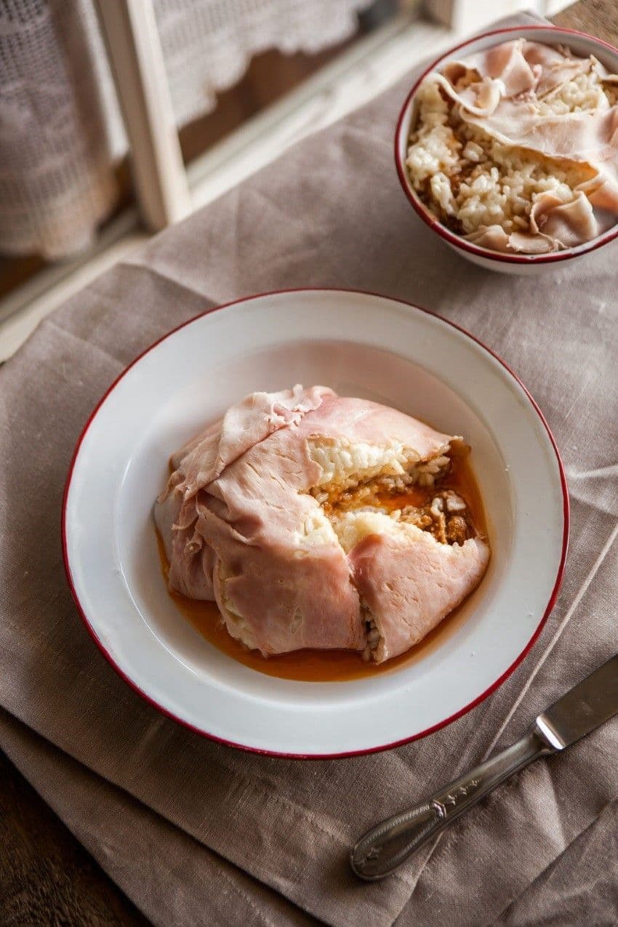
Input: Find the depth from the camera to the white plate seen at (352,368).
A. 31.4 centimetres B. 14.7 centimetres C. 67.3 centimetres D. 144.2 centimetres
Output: C.
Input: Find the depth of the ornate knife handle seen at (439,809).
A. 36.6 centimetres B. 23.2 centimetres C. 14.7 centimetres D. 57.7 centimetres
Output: D.
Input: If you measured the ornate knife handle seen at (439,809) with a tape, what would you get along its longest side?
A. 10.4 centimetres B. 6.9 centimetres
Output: A.
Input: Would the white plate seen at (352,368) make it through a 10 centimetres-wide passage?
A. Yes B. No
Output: B.
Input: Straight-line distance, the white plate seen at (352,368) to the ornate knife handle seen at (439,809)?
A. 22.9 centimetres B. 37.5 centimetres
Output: A.
